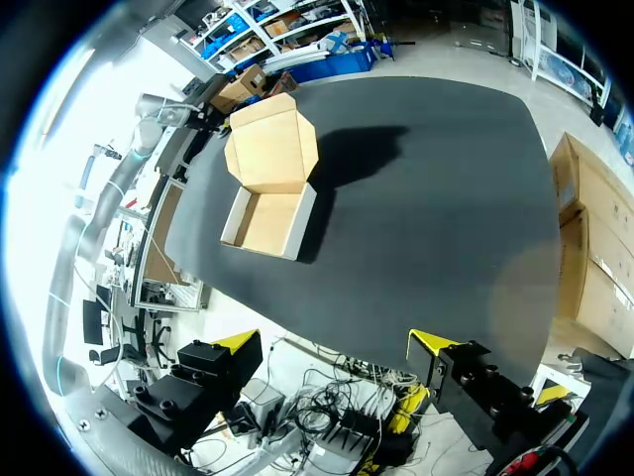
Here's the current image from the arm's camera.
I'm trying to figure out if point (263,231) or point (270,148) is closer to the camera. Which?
Point (270,148).
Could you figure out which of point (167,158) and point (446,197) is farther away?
Point (167,158).
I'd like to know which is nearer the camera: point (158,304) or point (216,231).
Point (216,231).
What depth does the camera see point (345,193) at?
~38.5 centimeters.
